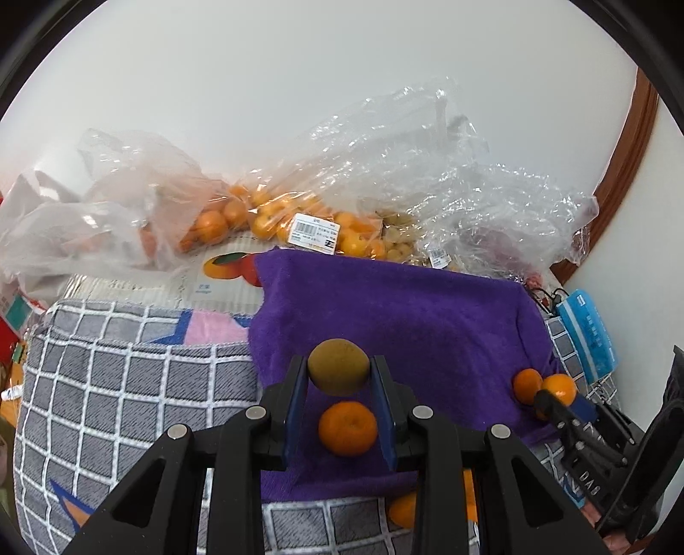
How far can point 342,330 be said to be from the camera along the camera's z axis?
0.242 meters

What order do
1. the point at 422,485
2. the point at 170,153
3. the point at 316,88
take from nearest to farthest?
the point at 422,485
the point at 170,153
the point at 316,88

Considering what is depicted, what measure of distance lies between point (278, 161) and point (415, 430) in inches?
11.94

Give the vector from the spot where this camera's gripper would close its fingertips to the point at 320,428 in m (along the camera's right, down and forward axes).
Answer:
(-0.011, 0.055, 0.033)

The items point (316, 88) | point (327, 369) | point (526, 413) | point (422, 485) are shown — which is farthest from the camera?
point (316, 88)

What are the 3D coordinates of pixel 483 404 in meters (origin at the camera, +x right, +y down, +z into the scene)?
(0.147, 0.108, 0.218)

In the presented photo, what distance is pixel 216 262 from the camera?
0.267m

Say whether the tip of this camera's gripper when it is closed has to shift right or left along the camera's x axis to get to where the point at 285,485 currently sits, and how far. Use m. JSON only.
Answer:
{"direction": "left", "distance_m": 0.029}

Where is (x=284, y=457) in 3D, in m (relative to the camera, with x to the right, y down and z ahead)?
(-0.015, 0.046, 0.064)

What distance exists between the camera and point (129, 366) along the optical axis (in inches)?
6.66

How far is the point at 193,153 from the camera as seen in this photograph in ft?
0.913

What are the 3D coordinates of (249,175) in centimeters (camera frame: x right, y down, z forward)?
(-11.2, -15.6, 30.0)

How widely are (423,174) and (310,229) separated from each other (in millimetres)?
157

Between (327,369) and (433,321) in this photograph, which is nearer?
(327,369)

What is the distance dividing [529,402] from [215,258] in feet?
1.260

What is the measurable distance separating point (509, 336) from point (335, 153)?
0.311m

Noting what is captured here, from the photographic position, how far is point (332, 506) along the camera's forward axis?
5.62 inches

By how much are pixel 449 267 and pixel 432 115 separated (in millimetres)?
187

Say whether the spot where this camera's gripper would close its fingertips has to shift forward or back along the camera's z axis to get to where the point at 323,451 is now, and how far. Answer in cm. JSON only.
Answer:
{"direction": "forward", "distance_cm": 3.3}

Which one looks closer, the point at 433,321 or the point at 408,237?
the point at 433,321

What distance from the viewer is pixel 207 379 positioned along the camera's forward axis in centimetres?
18.6

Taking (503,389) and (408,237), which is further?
(408,237)

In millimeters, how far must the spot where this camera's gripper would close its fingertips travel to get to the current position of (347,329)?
115

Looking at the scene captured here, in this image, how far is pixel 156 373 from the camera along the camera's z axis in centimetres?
17.4

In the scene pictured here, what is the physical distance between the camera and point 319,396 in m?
0.190

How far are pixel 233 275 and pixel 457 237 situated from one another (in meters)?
0.264

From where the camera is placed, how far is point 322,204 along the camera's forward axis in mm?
293
